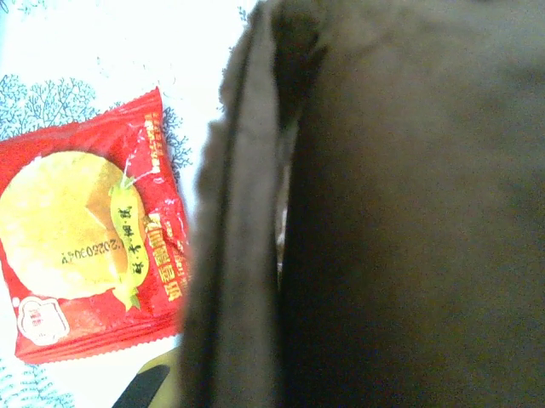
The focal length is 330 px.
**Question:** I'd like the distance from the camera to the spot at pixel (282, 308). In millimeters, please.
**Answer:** Somewhere near 157 mm.

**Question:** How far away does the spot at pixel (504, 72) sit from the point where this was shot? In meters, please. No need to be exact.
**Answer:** Approximately 0.17 m.

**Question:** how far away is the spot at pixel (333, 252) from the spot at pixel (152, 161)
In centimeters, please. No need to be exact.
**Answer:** The distance is about 9 cm.

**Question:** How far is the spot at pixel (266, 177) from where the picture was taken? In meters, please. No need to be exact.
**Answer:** Roughly 0.16 m.

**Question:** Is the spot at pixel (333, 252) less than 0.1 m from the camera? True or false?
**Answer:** false

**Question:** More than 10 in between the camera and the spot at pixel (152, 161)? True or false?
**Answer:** false

